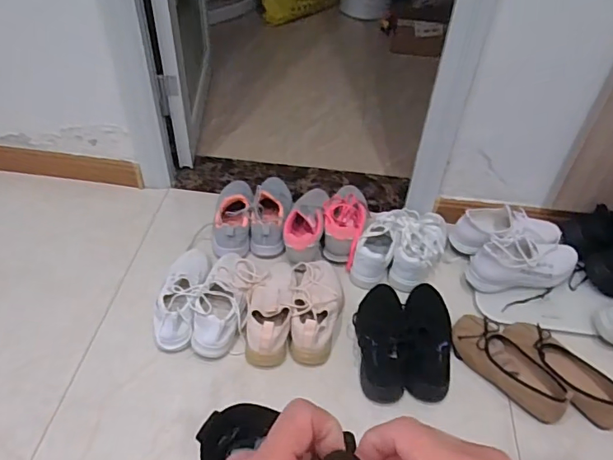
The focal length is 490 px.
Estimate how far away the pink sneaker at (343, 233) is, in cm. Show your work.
Opposite edges: (354, 186), (328, 260)
True size across the line of sight ≈ 18.8 cm
Apparent size = √((354 - 328)² + (260 - 186)²) = 78 px
Depth = focal length · true size / apparent size = 490 · 18.8 / 78 = 118.1 cm
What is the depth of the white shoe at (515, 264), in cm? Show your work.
Opposite edges: (467, 267), (578, 258)
True size across the line of sight ≈ 24.0 cm
Apparent size = √((578 - 467)² + (267 - 258)²) = 111 px
Depth = focal length · true size / apparent size = 490 · 24.0 / 111 = 105.9 cm
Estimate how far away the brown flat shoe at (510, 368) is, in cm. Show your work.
Opposite edges: (455, 322), (561, 417)
True size across the line of sight ≈ 26.8 cm
Apparent size = √((561 - 455)² + (417 - 322)²) = 142 px
Depth = focal length · true size / apparent size = 490 · 26.8 / 142 = 92.5 cm
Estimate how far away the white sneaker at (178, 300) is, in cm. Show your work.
Opposite edges: (194, 248), (166, 351)
True size across the line of sight ≈ 22.1 cm
Apparent size = √((194 - 166)² + (351 - 248)²) = 107 px
Depth = focal length · true size / apparent size = 490 · 22.1 / 107 = 101.2 cm
